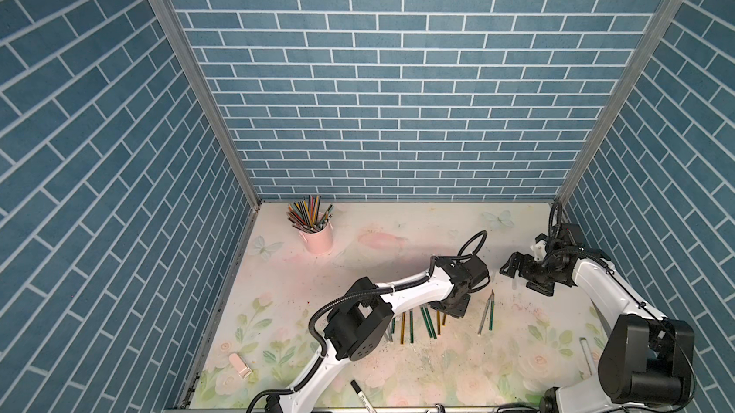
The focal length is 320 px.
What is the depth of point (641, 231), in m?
0.872
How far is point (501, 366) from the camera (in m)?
0.852
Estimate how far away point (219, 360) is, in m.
0.857
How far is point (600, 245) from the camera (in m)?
1.049
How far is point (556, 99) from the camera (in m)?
0.963
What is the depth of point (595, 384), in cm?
53.6
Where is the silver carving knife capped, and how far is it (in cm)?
(481, 326), 91.9 cm
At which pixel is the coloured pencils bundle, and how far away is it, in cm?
(304, 213), 100.0 cm
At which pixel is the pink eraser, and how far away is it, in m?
(242, 369), 0.815 m
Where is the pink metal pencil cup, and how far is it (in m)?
(320, 242), 1.024 m
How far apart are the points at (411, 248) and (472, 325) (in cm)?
32.9
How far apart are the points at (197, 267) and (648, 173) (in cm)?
125.7
